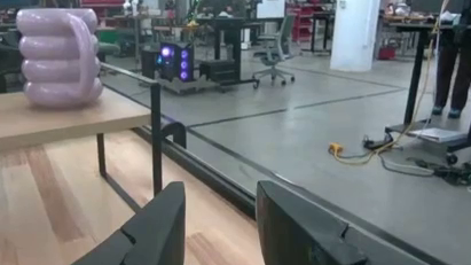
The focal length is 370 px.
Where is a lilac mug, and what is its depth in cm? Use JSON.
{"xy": [60, 46], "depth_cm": 38.8}
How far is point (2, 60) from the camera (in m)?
0.578
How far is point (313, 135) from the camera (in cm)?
332.9
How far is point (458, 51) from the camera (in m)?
2.813
